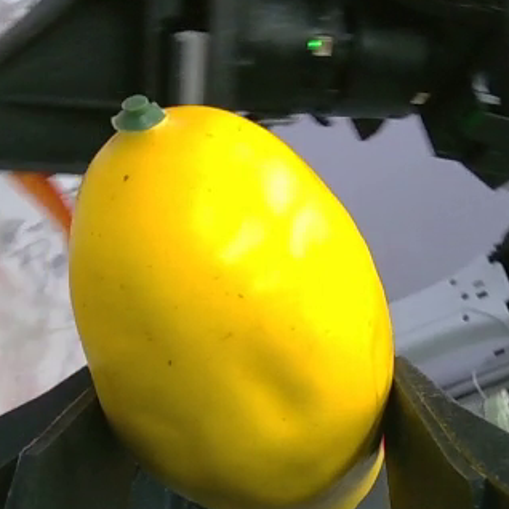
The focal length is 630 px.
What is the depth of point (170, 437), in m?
0.100
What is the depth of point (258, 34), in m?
0.219
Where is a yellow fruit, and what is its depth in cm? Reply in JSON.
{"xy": [232, 314], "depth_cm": 9.1}
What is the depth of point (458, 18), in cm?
24.1
